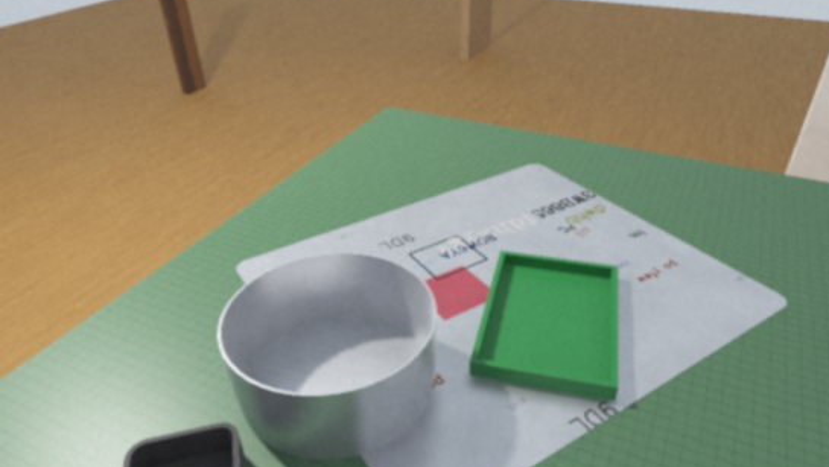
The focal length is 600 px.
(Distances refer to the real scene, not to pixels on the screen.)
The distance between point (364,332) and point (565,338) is 209 millimetres.
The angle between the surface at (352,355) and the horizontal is 0 degrees.
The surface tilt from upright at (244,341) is 3 degrees.
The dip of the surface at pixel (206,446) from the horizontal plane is 89 degrees.
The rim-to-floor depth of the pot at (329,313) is 80 millimetres.
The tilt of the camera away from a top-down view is 57 degrees.
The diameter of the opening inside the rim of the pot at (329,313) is 188 millimetres.
